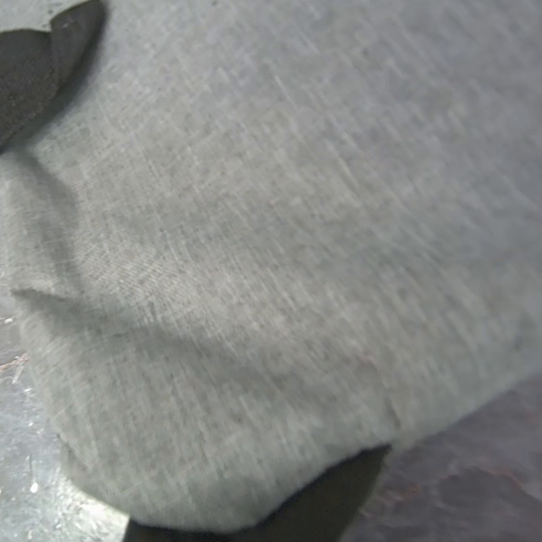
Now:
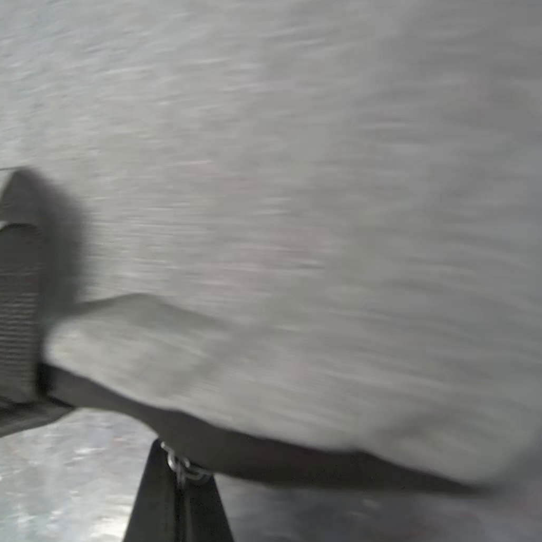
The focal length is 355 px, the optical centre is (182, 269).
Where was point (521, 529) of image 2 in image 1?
out of view
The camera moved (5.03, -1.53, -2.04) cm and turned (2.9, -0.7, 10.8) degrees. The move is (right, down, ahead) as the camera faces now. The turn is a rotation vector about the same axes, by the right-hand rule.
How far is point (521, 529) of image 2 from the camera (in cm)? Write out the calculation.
Same point in image 1: out of view, so can't triangulate
Estimated depth ~ 8.4 cm
